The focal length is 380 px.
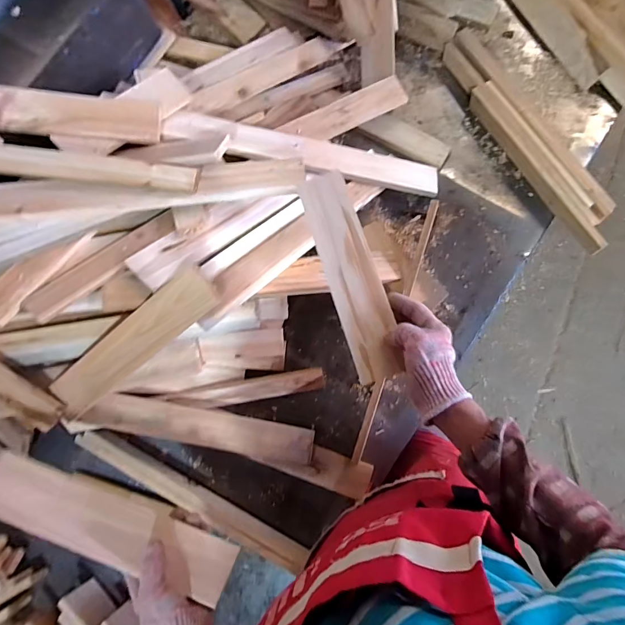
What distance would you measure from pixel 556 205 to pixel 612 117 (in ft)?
0.79

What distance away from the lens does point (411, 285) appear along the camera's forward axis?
26.63 inches

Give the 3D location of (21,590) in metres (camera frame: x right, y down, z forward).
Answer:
(-0.511, 0.492, 0.733)

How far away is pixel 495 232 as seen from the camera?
0.72 metres

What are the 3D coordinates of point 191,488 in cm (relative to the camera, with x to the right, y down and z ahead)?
(-22.2, 32.9, 74.0)

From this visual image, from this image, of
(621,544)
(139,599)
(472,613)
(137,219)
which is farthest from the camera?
(137,219)

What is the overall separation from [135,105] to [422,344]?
59.1 centimetres

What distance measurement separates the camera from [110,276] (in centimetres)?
61.7

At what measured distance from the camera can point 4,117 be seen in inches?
24.73

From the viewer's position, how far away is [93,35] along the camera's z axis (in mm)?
674

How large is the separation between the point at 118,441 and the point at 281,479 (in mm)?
329

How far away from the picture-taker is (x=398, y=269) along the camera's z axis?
68.8 cm

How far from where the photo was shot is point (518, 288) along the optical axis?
4.287 feet

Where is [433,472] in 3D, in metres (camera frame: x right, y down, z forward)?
(0.183, 0.239, 0.554)

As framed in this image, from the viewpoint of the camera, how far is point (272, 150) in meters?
0.72

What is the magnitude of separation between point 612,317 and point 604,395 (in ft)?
0.88

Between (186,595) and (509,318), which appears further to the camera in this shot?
(509,318)

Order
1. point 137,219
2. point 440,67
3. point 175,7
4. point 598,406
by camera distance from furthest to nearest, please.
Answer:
1. point 598,406
2. point 175,7
3. point 440,67
4. point 137,219

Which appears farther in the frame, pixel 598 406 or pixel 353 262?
pixel 598 406

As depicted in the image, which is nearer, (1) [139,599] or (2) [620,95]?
(1) [139,599]

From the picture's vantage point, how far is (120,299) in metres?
0.63

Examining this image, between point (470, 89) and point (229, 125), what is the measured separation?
503 millimetres

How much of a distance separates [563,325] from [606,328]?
0.14 meters
